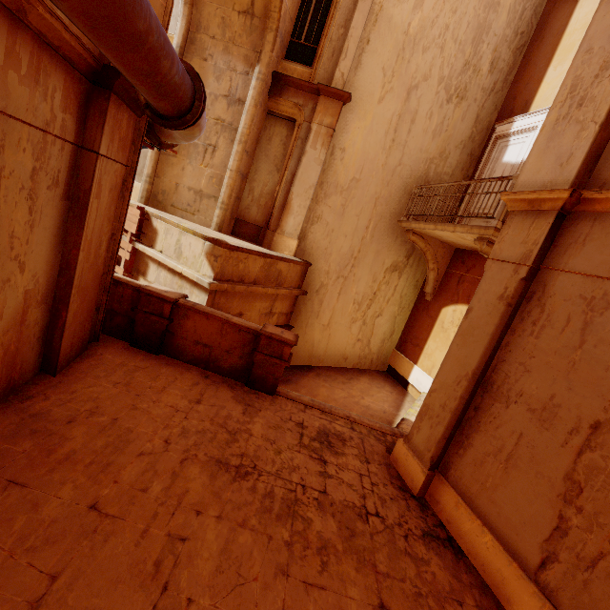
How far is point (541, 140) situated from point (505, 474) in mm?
4408

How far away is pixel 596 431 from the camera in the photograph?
121 inches

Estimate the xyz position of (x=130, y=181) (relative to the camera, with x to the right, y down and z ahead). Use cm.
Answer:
(-287, -203, 501)

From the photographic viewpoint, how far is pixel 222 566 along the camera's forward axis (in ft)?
9.14

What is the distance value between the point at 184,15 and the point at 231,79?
1.98m

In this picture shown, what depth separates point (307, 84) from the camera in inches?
334

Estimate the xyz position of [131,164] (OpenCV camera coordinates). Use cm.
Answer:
(-281, -227, 493)

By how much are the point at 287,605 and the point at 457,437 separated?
9.97 ft

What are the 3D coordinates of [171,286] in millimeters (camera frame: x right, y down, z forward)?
(-3267, -453, 7441)

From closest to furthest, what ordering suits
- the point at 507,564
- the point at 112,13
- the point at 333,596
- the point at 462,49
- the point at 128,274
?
the point at 112,13, the point at 333,596, the point at 507,564, the point at 128,274, the point at 462,49

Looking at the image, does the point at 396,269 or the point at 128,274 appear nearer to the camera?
the point at 128,274

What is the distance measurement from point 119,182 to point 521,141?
9871 millimetres

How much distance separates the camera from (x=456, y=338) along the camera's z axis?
4.70 meters

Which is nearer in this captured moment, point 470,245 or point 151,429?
point 151,429

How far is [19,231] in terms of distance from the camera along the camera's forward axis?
3143mm

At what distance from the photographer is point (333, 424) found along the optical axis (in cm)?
570

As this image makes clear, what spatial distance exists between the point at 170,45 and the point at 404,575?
5.64m

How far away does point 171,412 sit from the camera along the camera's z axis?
14.8 ft

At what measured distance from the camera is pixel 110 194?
4402mm

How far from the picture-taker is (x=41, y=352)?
4.28 metres

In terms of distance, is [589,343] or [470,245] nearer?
[589,343]

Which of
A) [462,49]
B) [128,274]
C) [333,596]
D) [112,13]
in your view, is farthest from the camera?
[462,49]

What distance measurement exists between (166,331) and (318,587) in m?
4.62
